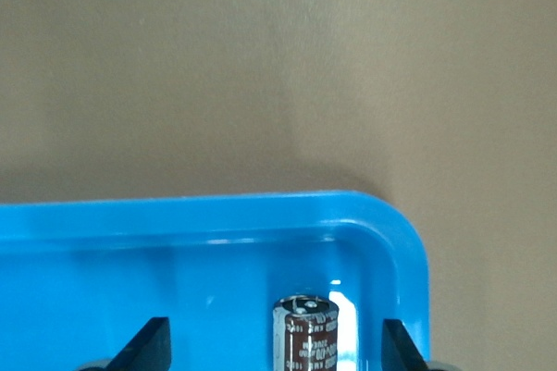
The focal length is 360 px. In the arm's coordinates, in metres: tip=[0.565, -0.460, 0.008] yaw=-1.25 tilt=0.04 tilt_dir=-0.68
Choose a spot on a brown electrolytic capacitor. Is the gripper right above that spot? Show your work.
Brown electrolytic capacitor: at (306, 357)
Going straight down, the gripper lands at: (276, 338)
Gap right in the picture ≈ 0.013 m
Gap up in the picture ≈ -0.002 m
Picture right, in the arm's axes = (cos(yaw), sin(yaw)) = (cos(-1.25), sin(-1.25)) = (0.315, -0.949)
Picture up, in the arm's axes = (-sin(yaw), cos(yaw)) = (0.949, 0.315)
Move = gap right * picture right + gap up * picture up = 0.013 * (0.315, -0.949) + (-0.002) * (0.949, 0.315) = (0.002, -0.013) m
Goal = tip + move = (0.565, -0.460) + (0.002, -0.013) = (0.567, -0.473) m
Length of the move = sqrt(0.002^2 + (-0.013)^2) = 0.013 m
Lined up (within 0.02 m)? 0.013 < 0.02, so yes
